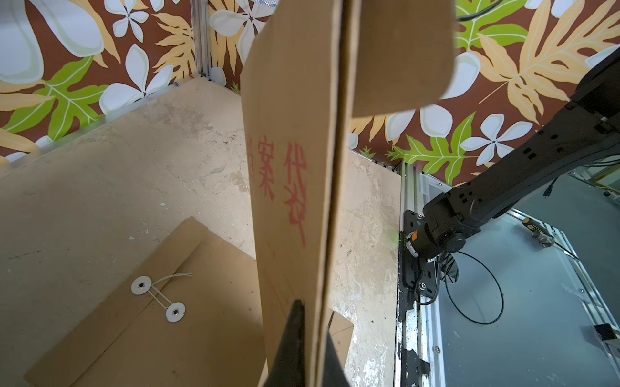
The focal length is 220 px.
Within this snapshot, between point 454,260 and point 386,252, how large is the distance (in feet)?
0.592

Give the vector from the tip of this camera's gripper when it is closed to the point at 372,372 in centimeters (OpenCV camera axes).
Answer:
(10.1, 21.6, 24.4)

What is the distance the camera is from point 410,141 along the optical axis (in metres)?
0.668

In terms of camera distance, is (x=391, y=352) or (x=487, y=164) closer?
(x=391, y=352)

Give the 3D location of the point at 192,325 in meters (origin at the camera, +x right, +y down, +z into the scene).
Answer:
(-0.164, 0.180, 0.309)

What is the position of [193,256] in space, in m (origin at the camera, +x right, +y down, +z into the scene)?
(-0.192, 0.103, 0.364)

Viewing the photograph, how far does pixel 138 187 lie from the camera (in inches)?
16.15

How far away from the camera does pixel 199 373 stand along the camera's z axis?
282mm

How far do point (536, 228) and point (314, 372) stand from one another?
0.928 m

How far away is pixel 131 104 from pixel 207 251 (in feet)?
1.472

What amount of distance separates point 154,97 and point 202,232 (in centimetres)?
42.5

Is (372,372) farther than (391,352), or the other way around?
(391,352)

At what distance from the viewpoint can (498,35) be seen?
456mm

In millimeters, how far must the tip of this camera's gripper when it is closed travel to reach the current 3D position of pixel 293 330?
21

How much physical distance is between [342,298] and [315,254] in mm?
360

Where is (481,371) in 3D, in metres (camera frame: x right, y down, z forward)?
(0.308, 0.302, 0.386)

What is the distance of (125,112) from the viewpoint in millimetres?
532

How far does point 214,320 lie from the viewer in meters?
0.320

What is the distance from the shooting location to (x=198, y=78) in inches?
26.86

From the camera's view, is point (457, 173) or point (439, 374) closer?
point (439, 374)

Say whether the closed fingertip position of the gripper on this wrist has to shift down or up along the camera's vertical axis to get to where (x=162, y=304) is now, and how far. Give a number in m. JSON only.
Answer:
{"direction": "down", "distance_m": 0.104}

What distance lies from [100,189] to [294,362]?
1.614 ft

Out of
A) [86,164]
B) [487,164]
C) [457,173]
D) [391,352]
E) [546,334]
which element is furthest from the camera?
[457,173]

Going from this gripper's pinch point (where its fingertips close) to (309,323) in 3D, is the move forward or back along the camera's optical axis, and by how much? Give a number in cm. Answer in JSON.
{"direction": "back", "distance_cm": 1.9}

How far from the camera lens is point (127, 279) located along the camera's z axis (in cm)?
32.0

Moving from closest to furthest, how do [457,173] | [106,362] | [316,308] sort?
[316,308], [106,362], [457,173]

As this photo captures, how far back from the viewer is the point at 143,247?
35.2cm
